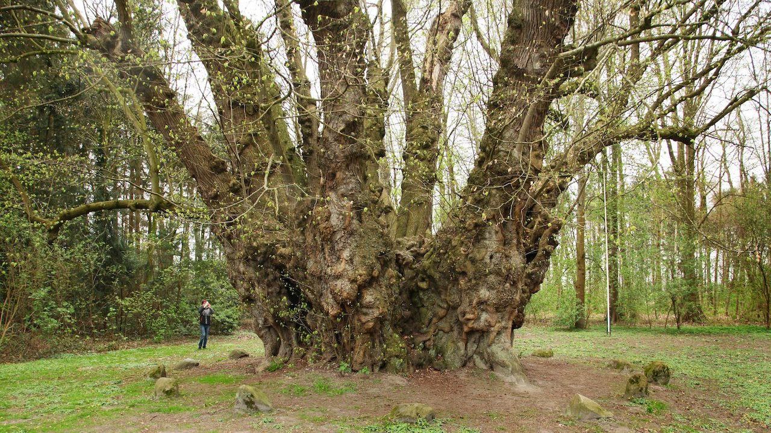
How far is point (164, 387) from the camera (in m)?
6.86
